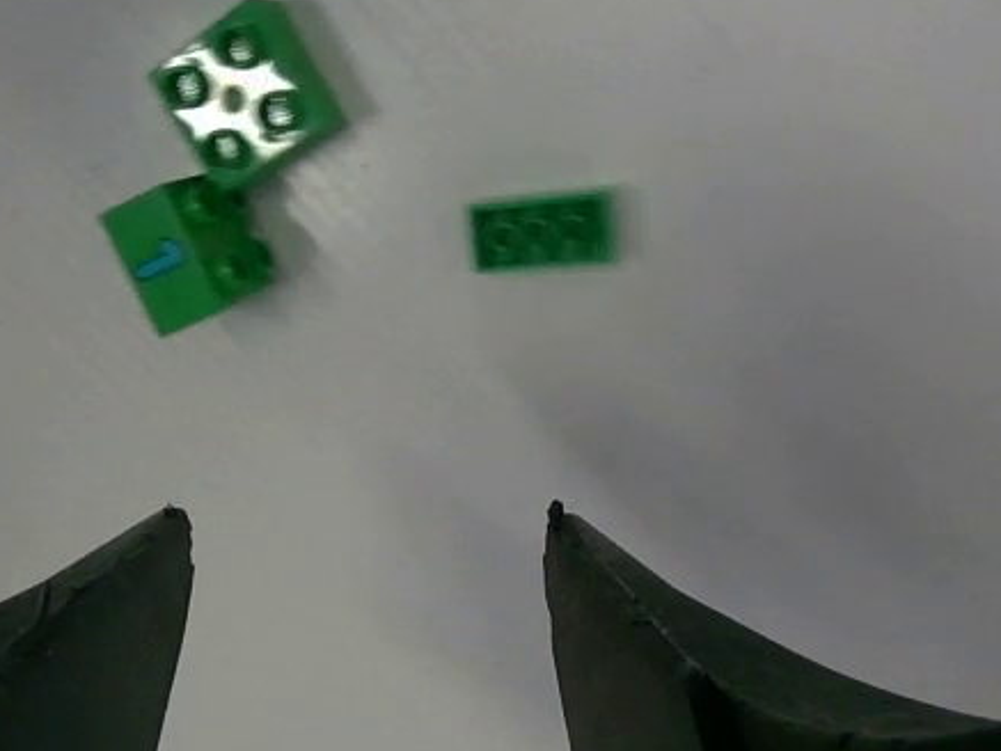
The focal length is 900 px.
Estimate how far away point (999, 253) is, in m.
0.189
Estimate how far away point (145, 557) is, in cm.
12.2
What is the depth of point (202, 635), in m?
0.282
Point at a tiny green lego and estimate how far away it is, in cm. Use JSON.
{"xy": [248, 97], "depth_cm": 19.9}
